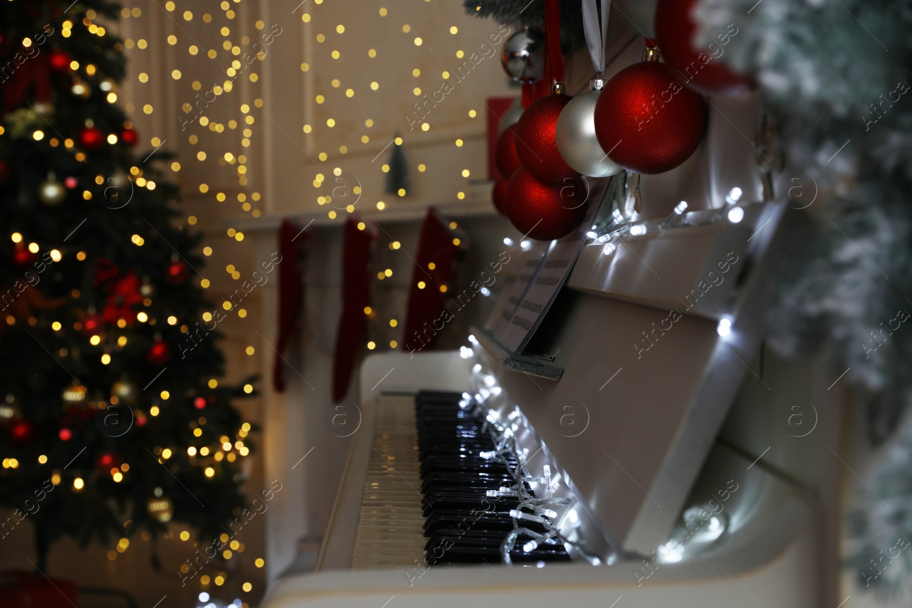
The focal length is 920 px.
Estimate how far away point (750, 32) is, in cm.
68.7
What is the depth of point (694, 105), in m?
0.984
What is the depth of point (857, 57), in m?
0.673
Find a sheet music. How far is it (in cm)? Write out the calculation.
Position in the image: (549, 277)
Edges: (509, 348), (607, 179)
Apparent size = √((607 - 509)² + (348 - 179)²) = 195 px
Real size ≈ 29.0 cm
Depth = focal length · real size / apparent size = 920 · 29.0 / 195 = 136.8 cm
